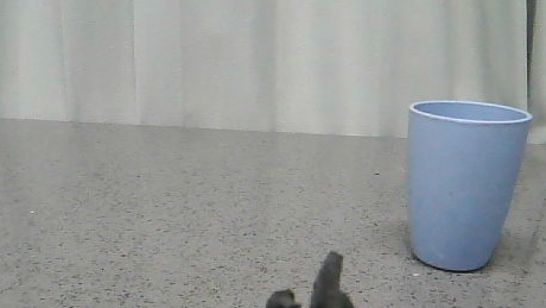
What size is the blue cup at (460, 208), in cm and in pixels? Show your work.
Actual size ~ 12.4 cm
Opposite edges: (454, 271), (472, 101)
Size in the image = sqrt((472 - 454)**2 + (271 - 101)**2) = 171 px
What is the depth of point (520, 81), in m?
0.77
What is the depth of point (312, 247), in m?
0.42
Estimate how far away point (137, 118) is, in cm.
78.5
